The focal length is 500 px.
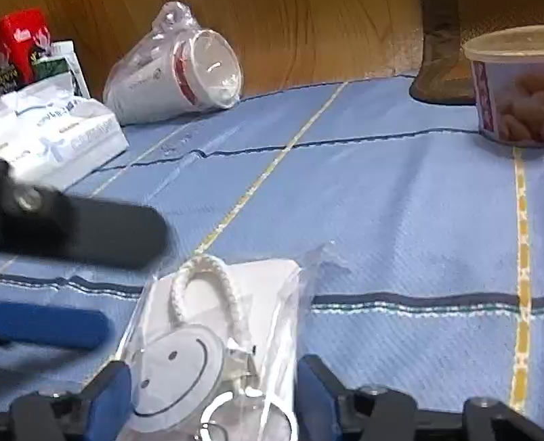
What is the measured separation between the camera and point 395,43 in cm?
50.9

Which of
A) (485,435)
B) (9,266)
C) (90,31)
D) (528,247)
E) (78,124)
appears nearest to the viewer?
(485,435)

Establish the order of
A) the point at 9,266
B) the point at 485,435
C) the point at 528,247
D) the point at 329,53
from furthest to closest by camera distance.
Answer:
the point at 329,53, the point at 9,266, the point at 528,247, the point at 485,435

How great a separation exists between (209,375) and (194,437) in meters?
0.017

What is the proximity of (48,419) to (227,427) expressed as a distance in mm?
52

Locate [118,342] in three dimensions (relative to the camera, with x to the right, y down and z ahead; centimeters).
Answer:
(-6.5, 5.2, 20.3)

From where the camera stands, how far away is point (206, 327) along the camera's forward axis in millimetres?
140

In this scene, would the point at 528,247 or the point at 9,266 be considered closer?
the point at 528,247

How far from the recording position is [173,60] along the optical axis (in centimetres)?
49.9

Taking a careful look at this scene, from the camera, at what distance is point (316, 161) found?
12.36 inches

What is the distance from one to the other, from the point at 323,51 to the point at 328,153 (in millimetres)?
263

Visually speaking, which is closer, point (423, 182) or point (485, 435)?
point (485, 435)

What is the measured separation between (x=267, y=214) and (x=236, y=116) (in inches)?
8.75

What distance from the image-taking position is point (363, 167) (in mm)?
287

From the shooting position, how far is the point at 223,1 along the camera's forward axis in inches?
21.79

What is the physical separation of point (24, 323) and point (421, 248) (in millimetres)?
165

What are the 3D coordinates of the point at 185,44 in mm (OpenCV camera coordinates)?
(-87, -186, 503)

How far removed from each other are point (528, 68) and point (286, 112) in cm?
23.3

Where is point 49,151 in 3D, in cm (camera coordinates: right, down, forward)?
(-18.6, -6.1, 39.7)

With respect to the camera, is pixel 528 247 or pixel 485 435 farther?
pixel 528 247

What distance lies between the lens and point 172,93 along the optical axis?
0.512 m

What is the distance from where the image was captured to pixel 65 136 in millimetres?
413

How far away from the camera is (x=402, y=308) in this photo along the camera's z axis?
7.00 inches
